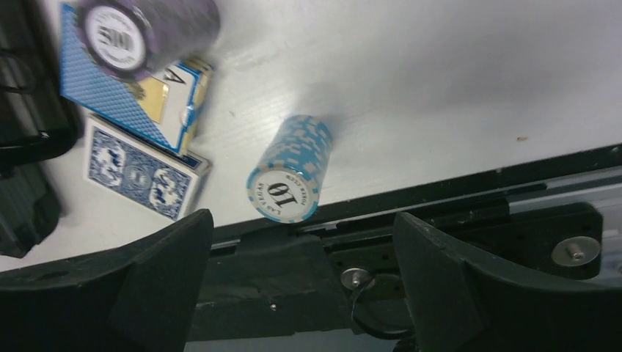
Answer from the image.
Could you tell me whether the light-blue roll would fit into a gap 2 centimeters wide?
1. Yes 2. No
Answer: 2.
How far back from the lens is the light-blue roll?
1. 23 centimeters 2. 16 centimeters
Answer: 2.
